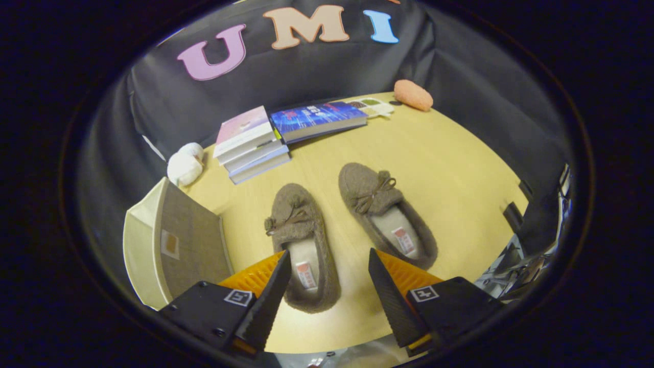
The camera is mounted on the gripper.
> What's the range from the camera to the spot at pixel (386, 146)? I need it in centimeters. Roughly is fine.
41 cm.
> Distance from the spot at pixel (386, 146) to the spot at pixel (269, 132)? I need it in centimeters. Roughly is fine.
29 cm.
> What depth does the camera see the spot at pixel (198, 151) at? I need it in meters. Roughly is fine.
0.44 m.
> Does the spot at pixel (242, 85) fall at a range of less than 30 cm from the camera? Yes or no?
No.
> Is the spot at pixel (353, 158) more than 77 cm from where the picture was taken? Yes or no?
No.
